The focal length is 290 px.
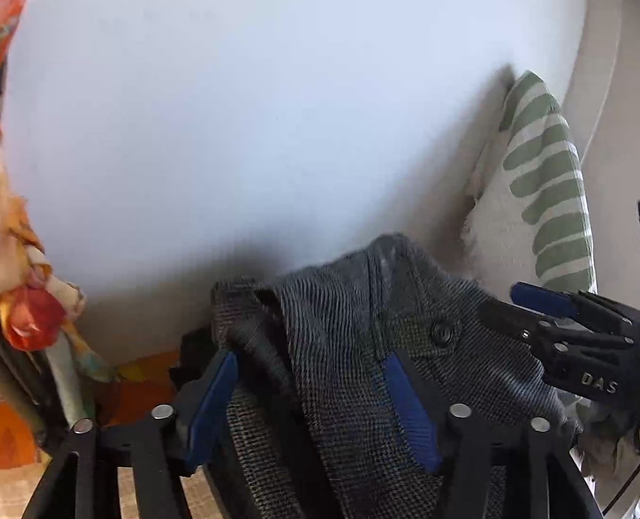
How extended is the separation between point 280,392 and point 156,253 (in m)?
0.134

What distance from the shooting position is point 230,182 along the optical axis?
0.619 feet

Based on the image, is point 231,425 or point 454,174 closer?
point 231,425

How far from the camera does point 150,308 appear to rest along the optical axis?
0.693ft

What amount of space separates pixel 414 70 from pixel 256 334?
249 mm

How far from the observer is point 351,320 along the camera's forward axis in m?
0.164

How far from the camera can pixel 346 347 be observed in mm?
153

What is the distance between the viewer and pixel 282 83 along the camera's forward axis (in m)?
0.161

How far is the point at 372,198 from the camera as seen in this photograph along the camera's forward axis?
29.6cm

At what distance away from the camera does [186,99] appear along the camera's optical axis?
0.436 ft

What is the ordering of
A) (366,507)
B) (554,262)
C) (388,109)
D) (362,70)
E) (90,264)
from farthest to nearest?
(554,262) > (388,109) > (362,70) > (90,264) > (366,507)

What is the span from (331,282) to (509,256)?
31.7 centimetres

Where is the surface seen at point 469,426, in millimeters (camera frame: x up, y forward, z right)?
(-46, 63, 42)

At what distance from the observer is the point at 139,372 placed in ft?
0.741

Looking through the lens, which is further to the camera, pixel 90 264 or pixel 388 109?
pixel 388 109

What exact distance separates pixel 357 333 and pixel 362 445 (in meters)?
0.064

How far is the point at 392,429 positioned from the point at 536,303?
0.142m

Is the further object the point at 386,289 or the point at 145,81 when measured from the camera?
the point at 386,289

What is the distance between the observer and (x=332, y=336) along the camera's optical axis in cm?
15.2

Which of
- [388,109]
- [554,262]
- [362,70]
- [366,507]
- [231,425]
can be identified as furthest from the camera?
[554,262]

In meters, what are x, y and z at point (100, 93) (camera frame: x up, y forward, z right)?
(0.088, 0.098, -0.110)

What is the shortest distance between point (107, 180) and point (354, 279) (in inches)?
6.46

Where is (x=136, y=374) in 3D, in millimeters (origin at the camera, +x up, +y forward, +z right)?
(-109, 223, -177)
